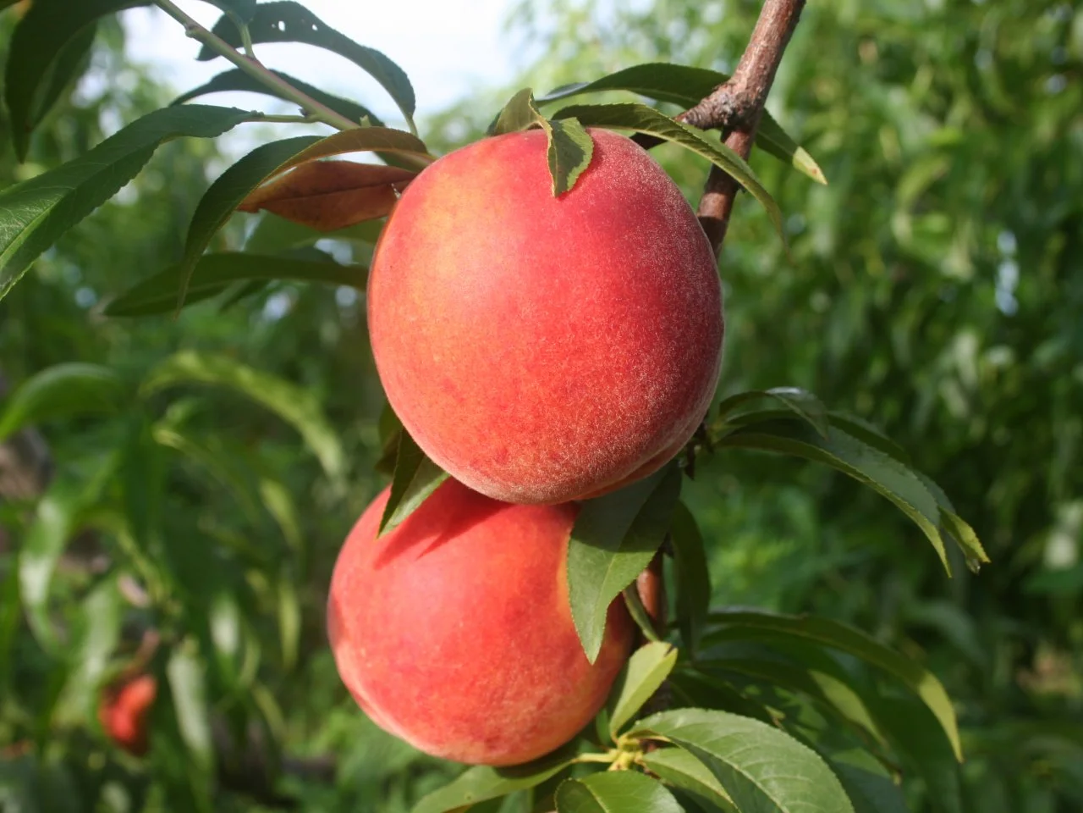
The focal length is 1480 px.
the peach at x=546, y=318 vs the green leaf at x=691, y=96 closest:
The peach
breadth of the peach at x=546, y=318:
7.3 cm
